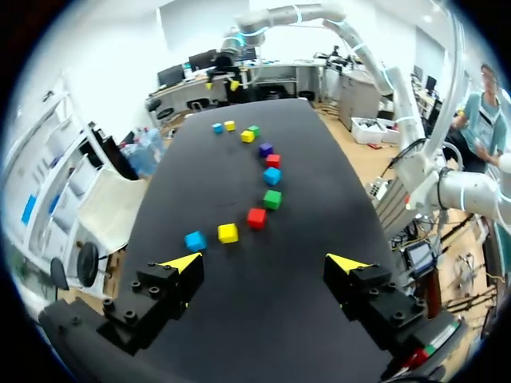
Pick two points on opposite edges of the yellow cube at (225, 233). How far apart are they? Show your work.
Actual size: about 4.0 cm
Opposite edges: (218, 235), (237, 232)
Size in pixels = sqrt((237 - 218)^2 + (235 - 232)^2) = 19 px
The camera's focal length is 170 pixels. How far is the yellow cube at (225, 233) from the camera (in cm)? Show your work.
Depth = focal length * actual size / size in pixels = 170 * 4.0 / 19 = 35.8 cm
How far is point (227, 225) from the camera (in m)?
0.346
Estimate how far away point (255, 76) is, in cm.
229.4
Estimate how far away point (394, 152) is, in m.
1.652
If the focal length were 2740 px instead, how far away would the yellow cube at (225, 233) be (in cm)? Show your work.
Depth = focal length * actual size / size in pixels = 2740 * 4.0 / 19 = 576.8 cm
